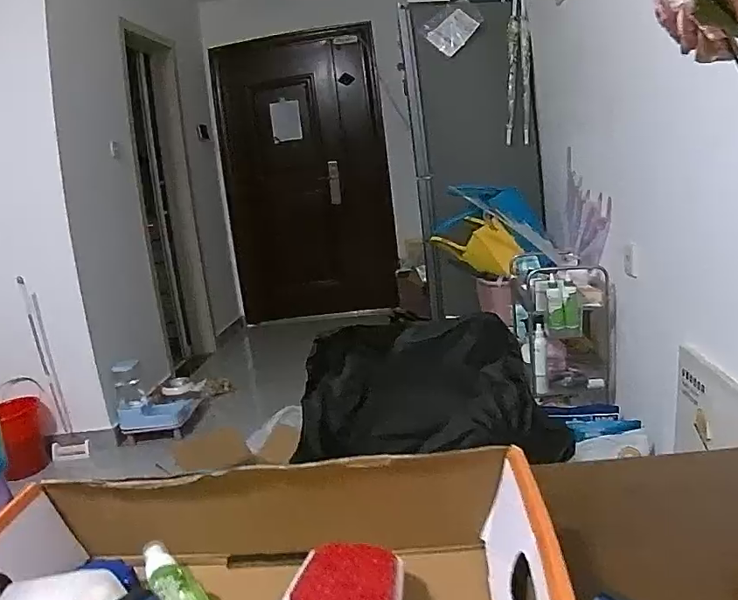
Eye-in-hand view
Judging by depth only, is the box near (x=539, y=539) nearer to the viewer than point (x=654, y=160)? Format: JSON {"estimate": true}
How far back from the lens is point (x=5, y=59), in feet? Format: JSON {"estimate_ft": 7.7}
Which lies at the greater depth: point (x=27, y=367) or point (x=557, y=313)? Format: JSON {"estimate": "point (x=27, y=367)"}
